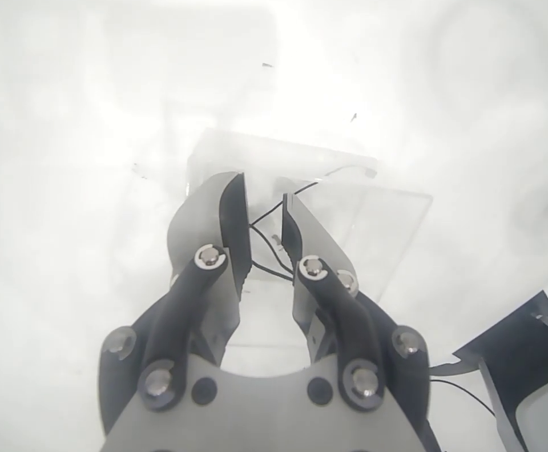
what depth is the point at [5, 134] at
(Unit: cm) Format: JSON -> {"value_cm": 11.4}
Determine whether the point at [182, 237] is positioned at a distance of less than 4 cm from the camera. Format: JSON -> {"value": false}
Need the camera-distance difference: the point at [327, 128] minus the point at [201, 31]. (Unit: cm) Format: JSON -> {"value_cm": 2.8}
Is the point at [47, 9] nearer than 4 cm to the camera or not? Format: JSON -> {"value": false}
Is the point at [401, 2] more distant from the camera than 25 cm? Format: JSON -> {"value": false}
